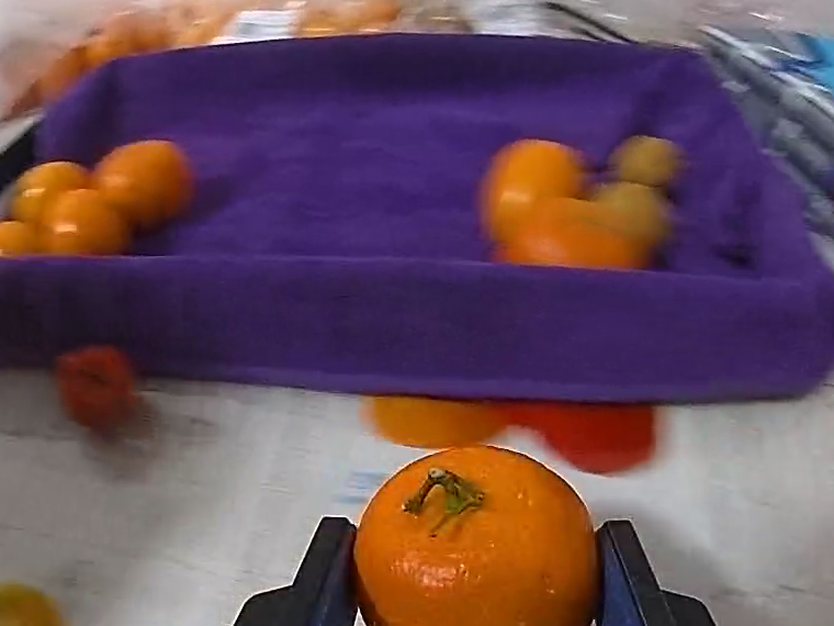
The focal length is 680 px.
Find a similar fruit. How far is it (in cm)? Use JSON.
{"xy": [472, 547], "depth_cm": 9.8}
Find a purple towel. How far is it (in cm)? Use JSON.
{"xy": [295, 151], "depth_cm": 28.9}
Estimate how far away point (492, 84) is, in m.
0.320
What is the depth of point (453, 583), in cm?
9.7
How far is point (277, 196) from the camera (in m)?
0.259
